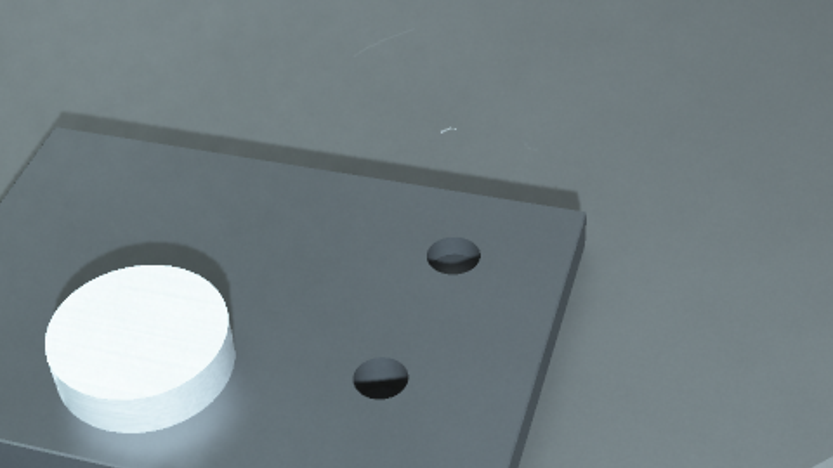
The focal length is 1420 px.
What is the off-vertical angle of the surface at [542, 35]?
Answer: 90°.
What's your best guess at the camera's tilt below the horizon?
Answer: 43°.
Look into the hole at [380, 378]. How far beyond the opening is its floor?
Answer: 0.4 in.
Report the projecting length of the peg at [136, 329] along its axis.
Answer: 0.5 in.
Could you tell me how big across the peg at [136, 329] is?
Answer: 1.7 in.
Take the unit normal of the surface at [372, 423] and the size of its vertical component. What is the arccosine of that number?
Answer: 0°.
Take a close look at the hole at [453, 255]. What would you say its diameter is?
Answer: 0.5 in.
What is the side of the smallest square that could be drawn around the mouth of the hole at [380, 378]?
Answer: 0.5 in.
